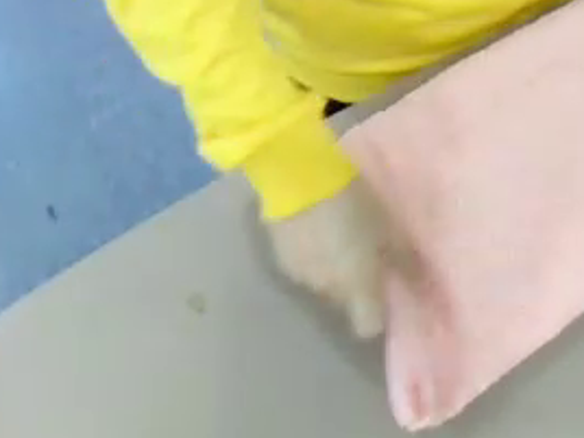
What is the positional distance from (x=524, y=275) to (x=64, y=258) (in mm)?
1362

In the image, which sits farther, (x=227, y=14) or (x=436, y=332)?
(x=436, y=332)

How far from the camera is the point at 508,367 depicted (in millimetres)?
601

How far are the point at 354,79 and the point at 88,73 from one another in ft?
4.369

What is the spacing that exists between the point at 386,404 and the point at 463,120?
256mm

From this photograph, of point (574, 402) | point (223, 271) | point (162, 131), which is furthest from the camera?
point (162, 131)

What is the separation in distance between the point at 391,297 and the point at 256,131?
17.5 centimetres

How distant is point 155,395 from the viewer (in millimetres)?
688

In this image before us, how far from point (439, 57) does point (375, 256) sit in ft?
0.901

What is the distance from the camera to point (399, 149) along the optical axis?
0.688 m

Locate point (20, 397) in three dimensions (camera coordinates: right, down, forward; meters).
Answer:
(-0.263, 0.161, 0.717)

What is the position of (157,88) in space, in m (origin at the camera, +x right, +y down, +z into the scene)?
(-0.330, -0.322, 1.911)

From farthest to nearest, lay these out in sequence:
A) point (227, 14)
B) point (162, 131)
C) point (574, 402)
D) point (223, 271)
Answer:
1. point (162, 131)
2. point (223, 271)
3. point (574, 402)
4. point (227, 14)

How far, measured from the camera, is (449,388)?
23.63 inches

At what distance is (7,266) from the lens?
1.814 m

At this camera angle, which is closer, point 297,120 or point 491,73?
point 297,120

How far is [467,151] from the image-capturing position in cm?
67.6

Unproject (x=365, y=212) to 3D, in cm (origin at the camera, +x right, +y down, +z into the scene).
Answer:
(5.3, -0.5, 57.7)

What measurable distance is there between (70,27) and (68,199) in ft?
1.708

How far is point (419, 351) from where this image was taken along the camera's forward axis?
0.610 m

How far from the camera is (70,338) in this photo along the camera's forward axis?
2.388ft

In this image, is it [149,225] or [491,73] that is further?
[149,225]

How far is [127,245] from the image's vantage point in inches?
29.65
